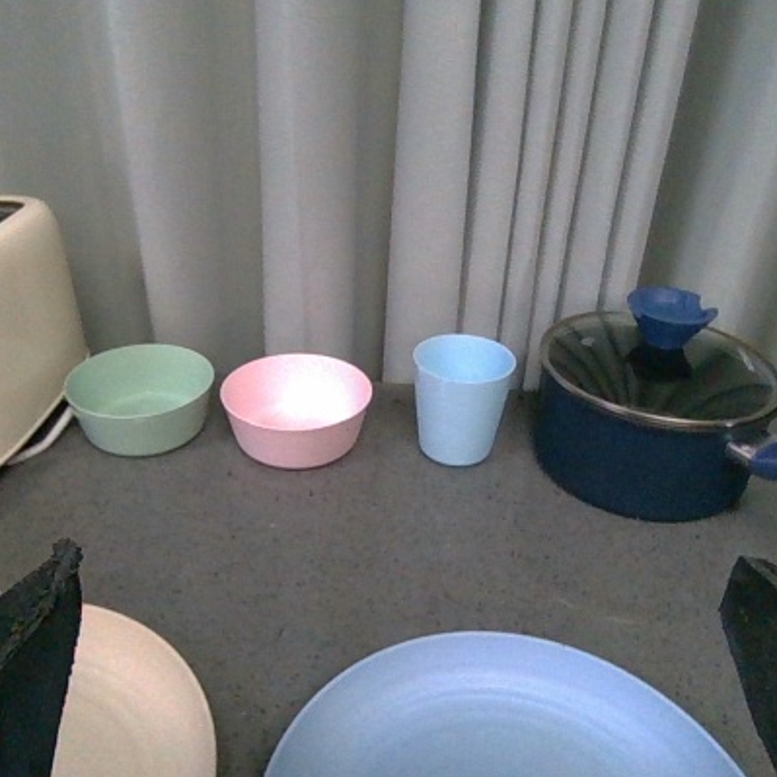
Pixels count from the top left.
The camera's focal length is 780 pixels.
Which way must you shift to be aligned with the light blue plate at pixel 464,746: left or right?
Right
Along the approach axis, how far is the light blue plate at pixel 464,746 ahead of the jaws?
17.2 cm
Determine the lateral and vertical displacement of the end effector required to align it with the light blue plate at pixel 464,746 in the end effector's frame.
Right by 5.7 cm; down by 27.0 cm
